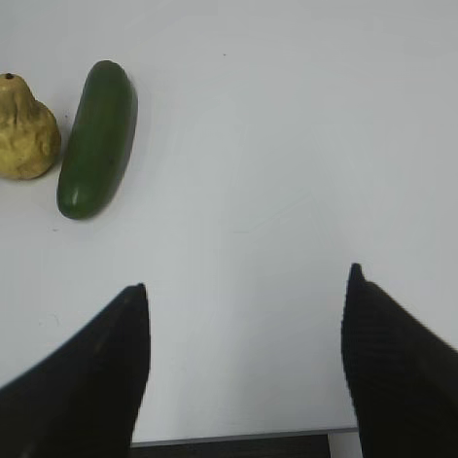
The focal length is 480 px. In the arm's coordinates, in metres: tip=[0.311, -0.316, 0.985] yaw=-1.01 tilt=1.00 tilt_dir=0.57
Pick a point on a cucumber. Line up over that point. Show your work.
Cucumber: at (98, 139)
Going straight down, the gripper lands at: (248, 441)
Offset right in the picture: about -0.121 m
Offset up in the picture: about 0.230 m
Picture right, in the arm's axes = (cos(yaw), sin(yaw)) = (cos(-1.01), sin(-1.01)) = (0.532, -0.847)
Picture up, in the arm's axes = (-sin(yaw), cos(yaw)) = (0.847, 0.532)
Move = offset right * picture right + offset up * picture up = -0.121 * (0.532, -0.847) + 0.230 * (0.847, 0.532) = (0.130, 0.225) m
New position = tip + move = (0.311, -0.316) + (0.130, 0.225) = (0.441, -0.091) m
Distance to move = sqrt(0.130^2 + 0.225^2) = 0.260 m
Already lined up (within 0.02 m)? 0.260 >= 0.02, so no
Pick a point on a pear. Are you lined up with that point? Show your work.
Pear: at (13, 131)
Going straight down, the gripper lands at: (248, 441)
Offset right in the picture: about -0.184 m
Offset up in the picture: about 0.224 m
Picture right, in the arm's axes = (cos(yaw), sin(yaw)) = (cos(-1.01), sin(-1.01)) = (0.532, -0.847)
Picture up, in the arm's axes = (-sin(yaw), cos(yaw)) = (0.847, 0.532)
Move = offset right * picture right + offset up * picture up = -0.184 * (0.532, -0.847) + 0.224 * (0.847, 0.532) = (0.092, 0.275) m
New position = tip + move = (0.311, -0.316) + (0.092, 0.275) = (0.403, -0.041) m
Distance to move = sqrt(0.092^2 + 0.275^2) = 0.290 m
Lined up (within 0.02 m)? 0.290 >= 0.02, so no
